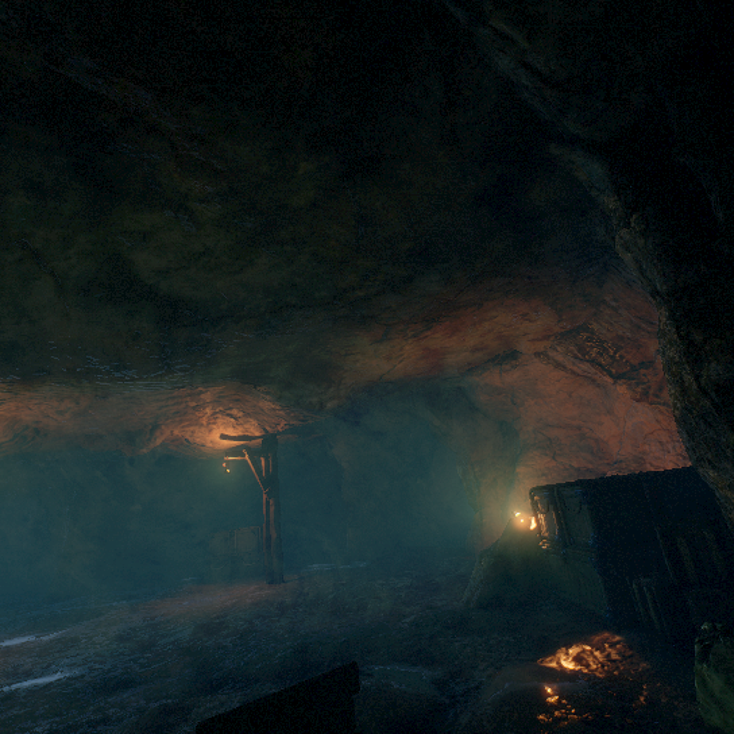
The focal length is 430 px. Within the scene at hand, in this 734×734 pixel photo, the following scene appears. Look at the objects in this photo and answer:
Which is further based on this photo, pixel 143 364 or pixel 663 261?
pixel 143 364

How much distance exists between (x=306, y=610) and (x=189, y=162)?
9.48 meters

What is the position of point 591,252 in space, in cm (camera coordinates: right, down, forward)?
(338, -173, 632)

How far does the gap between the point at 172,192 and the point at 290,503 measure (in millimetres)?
18527

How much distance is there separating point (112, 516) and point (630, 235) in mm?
22446

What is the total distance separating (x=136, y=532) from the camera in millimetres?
19419

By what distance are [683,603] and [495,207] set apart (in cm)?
508

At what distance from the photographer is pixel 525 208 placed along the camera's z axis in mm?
5245

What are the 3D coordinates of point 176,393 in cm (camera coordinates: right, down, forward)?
(-521, 68, 1200)

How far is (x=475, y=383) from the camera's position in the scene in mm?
12604

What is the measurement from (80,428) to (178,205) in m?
11.2

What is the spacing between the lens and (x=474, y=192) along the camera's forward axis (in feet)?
15.4

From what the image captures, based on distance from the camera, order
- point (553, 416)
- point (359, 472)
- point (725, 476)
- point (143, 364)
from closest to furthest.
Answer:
point (725, 476) < point (143, 364) < point (553, 416) < point (359, 472)

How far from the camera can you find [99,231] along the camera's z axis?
4.59 meters

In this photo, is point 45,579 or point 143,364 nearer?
point 143,364

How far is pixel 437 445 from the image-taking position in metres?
20.0

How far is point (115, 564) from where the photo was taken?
61.4ft

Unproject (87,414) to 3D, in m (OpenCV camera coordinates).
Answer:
(-7.67, 1.28, 12.12)

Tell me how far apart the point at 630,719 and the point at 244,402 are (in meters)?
11.2

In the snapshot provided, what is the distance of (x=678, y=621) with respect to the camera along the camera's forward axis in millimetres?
4945

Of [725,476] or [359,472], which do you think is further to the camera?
[359,472]

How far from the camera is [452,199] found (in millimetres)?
4676

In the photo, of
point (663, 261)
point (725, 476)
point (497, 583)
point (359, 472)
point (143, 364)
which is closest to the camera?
point (725, 476)
